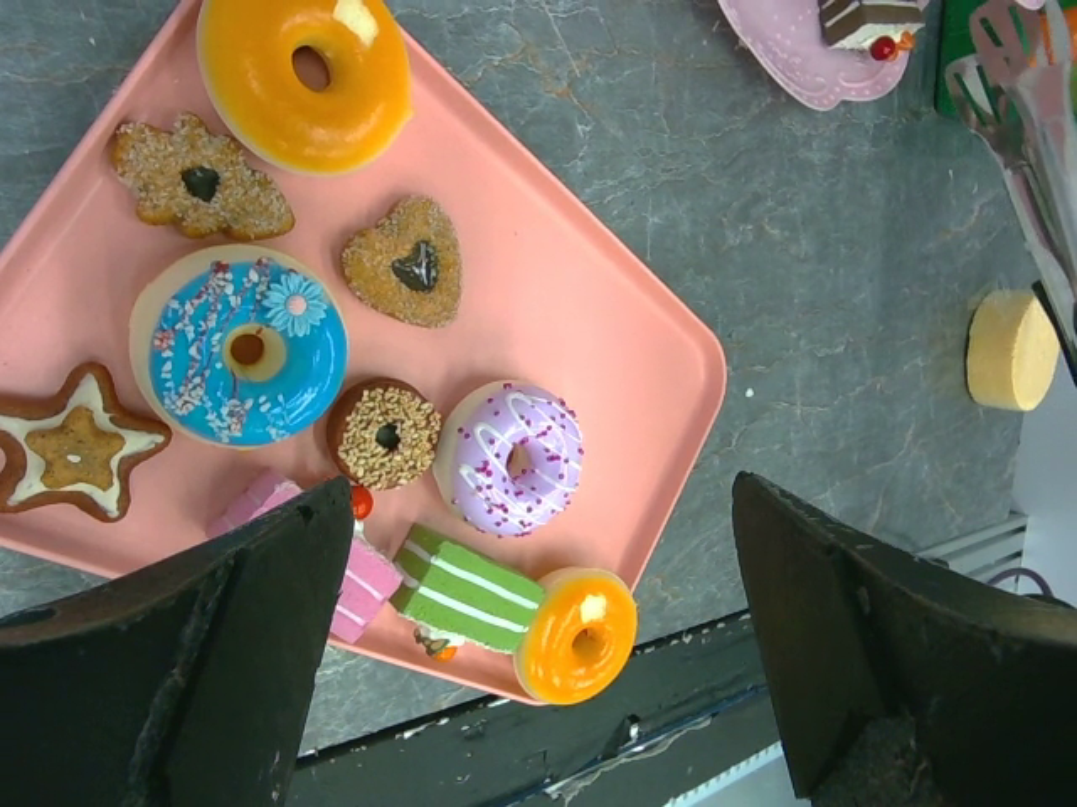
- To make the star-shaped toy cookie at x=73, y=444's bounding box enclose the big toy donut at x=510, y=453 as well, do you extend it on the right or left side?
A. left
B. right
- B. right
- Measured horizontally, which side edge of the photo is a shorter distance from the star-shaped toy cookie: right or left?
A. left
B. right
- A. left
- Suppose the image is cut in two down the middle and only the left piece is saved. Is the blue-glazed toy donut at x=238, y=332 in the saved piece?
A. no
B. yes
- B. yes
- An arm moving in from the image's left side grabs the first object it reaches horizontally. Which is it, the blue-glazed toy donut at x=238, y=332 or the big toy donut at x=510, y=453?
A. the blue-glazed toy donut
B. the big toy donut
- A. the blue-glazed toy donut
